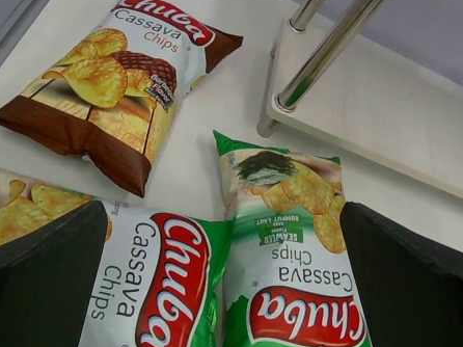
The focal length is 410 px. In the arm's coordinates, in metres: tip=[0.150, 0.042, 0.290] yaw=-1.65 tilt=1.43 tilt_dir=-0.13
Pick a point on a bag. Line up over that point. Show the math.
Bag: at (294, 314)
Going straight down, the gripper lands at: (132, 315)
Offset right in the picture: about 0.146 m
Offset up in the picture: about 0.015 m
Picture right, in the arm's axes = (cos(yaw), sin(yaw)) = (cos(-1.65), sin(-1.65)) = (-0.079, -0.997)
Picture up, in the arm's axes = (-sin(yaw), cos(yaw)) = (0.997, -0.079)
Move = offset right * picture right + offset up * picture up = 0.146 * (-0.079, -0.997) + 0.015 * (0.997, -0.079) = (0.003, -0.147) m
Target = tip + move = (0.150, 0.042) + (0.003, -0.147) = (0.153, -0.105) m
Length of the move = sqrt(0.003^2 + (-0.147)^2) = 0.147 m
Lined up to begin with (within 0.02 m)? 0.147 >= 0.02, so no
